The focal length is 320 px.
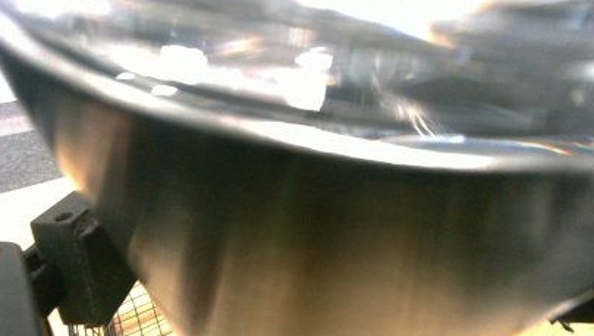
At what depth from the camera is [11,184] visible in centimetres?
118.9

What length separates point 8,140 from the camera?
1354mm

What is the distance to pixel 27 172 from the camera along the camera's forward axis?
1.237 meters

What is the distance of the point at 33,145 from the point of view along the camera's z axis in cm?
134.8
